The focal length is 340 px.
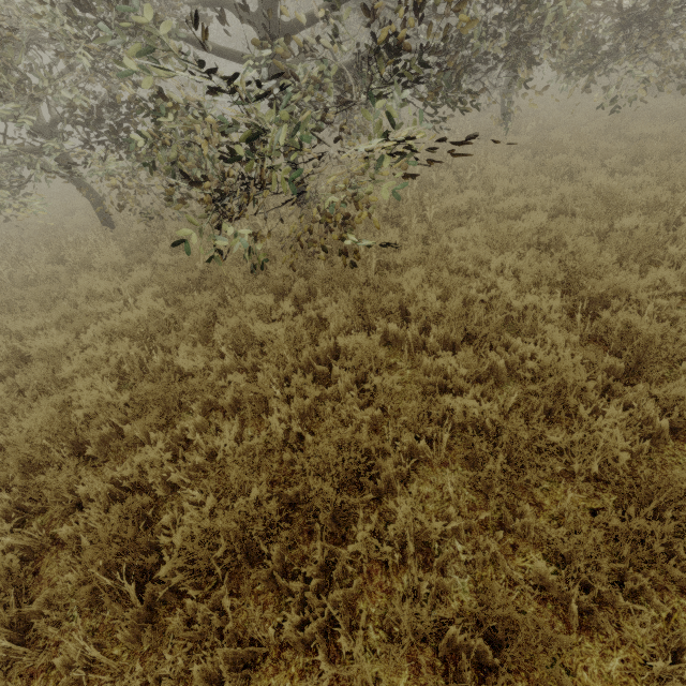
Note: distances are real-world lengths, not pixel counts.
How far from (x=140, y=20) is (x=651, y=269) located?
22.3ft

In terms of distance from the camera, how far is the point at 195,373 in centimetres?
485

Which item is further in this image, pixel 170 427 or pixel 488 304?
pixel 488 304

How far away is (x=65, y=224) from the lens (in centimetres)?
1138

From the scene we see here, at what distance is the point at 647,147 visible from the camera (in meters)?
8.55

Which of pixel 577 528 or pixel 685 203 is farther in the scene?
pixel 685 203

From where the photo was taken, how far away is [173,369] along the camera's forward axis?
5016mm

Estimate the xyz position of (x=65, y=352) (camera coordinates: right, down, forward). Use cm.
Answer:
(-458, 15, 568)

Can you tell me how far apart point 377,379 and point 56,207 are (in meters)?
17.8

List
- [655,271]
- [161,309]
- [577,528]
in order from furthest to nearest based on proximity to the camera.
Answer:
1. [161,309]
2. [655,271]
3. [577,528]

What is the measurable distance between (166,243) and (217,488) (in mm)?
6818

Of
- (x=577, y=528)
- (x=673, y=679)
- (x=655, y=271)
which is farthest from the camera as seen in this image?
(x=655, y=271)

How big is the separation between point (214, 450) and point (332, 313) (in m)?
2.57

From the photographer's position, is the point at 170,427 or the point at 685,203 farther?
the point at 685,203

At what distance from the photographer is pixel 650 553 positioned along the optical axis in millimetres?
2621

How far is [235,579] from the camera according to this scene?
9.52 ft

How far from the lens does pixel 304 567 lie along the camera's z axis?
2.73 m

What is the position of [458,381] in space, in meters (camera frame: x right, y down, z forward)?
(1.33, 0.44, 3.95)

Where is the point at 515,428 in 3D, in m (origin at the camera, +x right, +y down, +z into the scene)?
(1.53, 0.76, 3.05)

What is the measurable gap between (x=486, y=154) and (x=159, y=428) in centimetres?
1076

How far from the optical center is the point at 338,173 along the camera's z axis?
3209mm

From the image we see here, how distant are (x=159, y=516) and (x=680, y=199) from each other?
30.5ft

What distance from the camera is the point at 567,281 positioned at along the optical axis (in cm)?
519
